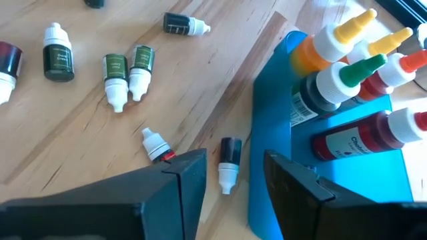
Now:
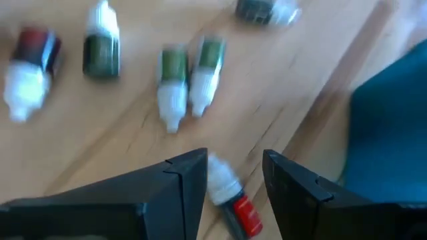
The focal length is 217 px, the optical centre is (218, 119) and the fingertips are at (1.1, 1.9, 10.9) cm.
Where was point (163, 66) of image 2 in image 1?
[107, 67]
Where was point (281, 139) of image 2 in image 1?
[202, 115]
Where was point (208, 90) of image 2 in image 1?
[143, 82]
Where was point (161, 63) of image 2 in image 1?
[105, 64]
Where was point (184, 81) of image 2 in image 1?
[124, 77]
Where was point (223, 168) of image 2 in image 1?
[156, 135]
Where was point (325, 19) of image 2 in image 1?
[233, 30]
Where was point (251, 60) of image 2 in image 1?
[177, 61]
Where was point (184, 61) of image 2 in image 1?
[124, 63]
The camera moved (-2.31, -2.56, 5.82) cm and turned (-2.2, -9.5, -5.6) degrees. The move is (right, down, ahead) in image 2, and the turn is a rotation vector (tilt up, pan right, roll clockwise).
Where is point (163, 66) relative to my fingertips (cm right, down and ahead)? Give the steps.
Match in image 1: (107, 67)
Lens distortion: small
Without the rotation = (107, 67) rotated by (2.2, 9.5, 5.6) degrees = (154, 53)
Parallax in y = 53 − 66 = -13 px
Pixels from centre = 53 − 119 = -66 px
Depth = (focal length × move down − pixels from centre × move ahead) ÷ parallax = (217 × (-2.56) − (-66) × 5.82) ÷ (-13) = (-555.52 − (-384.12)) ÷ (-13) = -171.4 ÷ (-13) = 13.2 cm
Right of the camera = (x − centre x) × depth ÷ focal length = (163 − 218) × 13.2 ÷ 217 = -3.3 cm
Down from the camera = (y − centre y) × depth ÷ focal length = (66 − 119) × 13.2 ÷ 217 = -3.2 cm
From the fingertips = (right, down, depth) − fingertips = (-3.3, -3.2, 13.2) − (1.1, 1.9, 10.9) = (-4.4, -5.1, 2.3) cm
If I closed now, would that point be between the fingertips? no
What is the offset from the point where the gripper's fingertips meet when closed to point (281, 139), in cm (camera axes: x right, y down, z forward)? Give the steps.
Match in image 1: (202, 115)
Lens distortion: small
Without the rotation = (202, 115) rotated by (2.2, 9.5, 5.6) degrees = (239, 107)
Parallax in x = 239 − 281 = -42 px
Pixels from centre = 239 − 218 = 21 px
Depth = (focal length × move right − pixels from centre × move ahead) ÷ parallax = (217 × (-2.31) − 21 × 5.82) ÷ (-42) = (-501.27 − 122.22) ÷ (-42) = -623.49 ÷ (-42) = 14.8 cm
Right of the camera = (x − centre x) × depth ÷ focal length = (281 − 218) × 14.8 ÷ 217 = 4.3 cm
Down from the camera = (y − centre y) × depth ÷ focal length = (139 − 119) × 14.8 ÷ 217 = 1.4 cm
From the fingertips = (right, down, depth) − fingertips = (4.3, 1.4, 14.8) − (1.1, 1.9, 10.9) = (3.2, -0.5, 3.9) cm
If I closed now, would that point be between the fingertips? no
